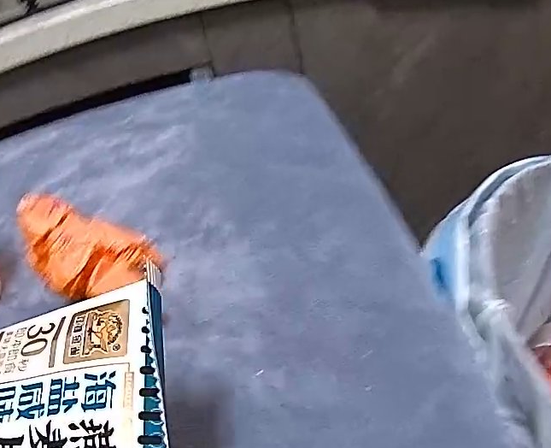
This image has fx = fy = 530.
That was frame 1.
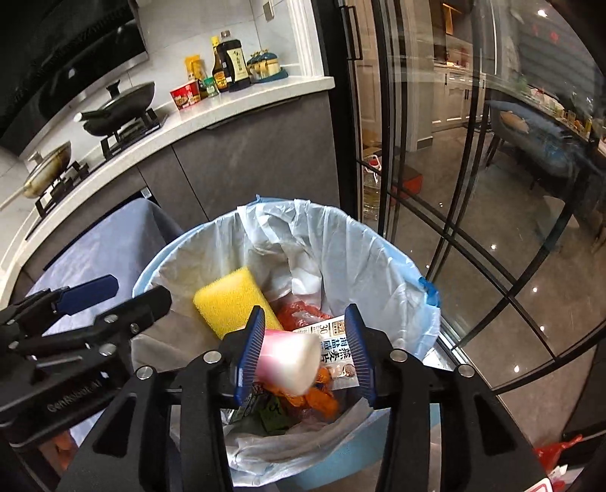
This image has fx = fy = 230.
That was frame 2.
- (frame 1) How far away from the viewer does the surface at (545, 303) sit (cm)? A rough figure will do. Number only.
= 35
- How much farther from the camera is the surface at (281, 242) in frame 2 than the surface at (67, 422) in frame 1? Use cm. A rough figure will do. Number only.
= 13
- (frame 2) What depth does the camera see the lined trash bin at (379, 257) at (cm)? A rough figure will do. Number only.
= 19
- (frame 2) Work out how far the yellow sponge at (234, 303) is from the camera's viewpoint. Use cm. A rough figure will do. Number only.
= 26
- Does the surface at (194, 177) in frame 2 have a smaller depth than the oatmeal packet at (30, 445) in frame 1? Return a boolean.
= False
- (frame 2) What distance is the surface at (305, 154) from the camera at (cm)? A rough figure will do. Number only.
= 75
